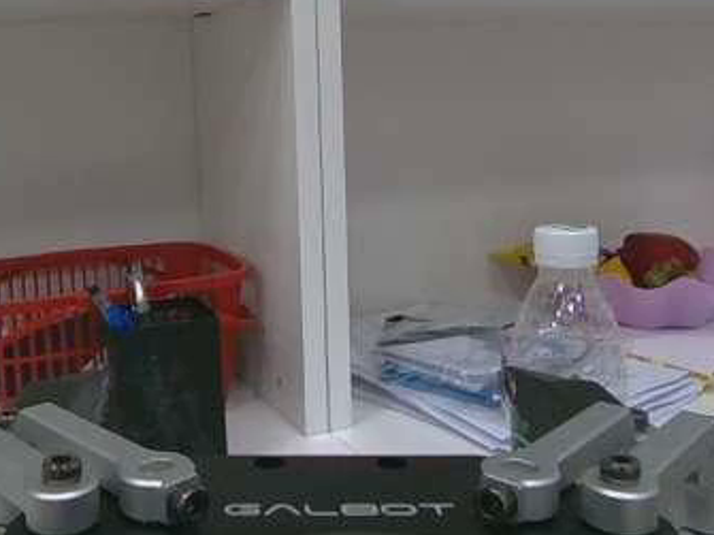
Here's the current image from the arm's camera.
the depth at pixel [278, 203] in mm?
That's 628 mm.

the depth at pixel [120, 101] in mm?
That's 748 mm.

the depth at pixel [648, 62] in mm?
That's 1046 mm.

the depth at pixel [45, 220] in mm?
That's 735 mm.

